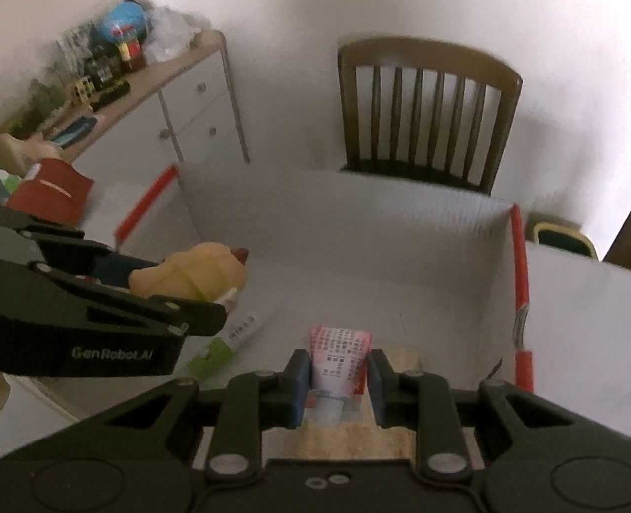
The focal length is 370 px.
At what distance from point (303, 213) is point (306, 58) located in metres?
0.80

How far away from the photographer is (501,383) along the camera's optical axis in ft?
0.28

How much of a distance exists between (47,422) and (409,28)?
3.286 feet

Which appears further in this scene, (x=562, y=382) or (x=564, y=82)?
(x=564, y=82)

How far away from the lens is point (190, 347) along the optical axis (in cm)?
29.8

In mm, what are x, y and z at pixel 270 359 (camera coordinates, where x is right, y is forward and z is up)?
(-36, 286, -82)

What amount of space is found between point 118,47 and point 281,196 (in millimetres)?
896

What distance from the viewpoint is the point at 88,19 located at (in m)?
0.75

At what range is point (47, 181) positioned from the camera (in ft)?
1.34

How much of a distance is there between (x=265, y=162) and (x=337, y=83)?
393mm

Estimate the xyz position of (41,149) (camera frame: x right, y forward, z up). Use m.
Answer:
(-0.494, 0.509, 0.196)

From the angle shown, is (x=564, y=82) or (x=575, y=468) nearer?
(x=575, y=468)

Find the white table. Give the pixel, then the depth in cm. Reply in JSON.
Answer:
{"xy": [620, 329], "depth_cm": 26.0}

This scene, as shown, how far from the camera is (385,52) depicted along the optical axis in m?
0.80

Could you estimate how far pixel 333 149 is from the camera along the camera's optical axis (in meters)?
1.11

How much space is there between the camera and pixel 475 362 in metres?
0.26

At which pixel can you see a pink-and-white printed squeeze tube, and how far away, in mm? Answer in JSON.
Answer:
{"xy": [340, 354], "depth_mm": 144}

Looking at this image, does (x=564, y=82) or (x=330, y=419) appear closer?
(x=330, y=419)

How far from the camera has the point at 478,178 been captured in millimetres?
923
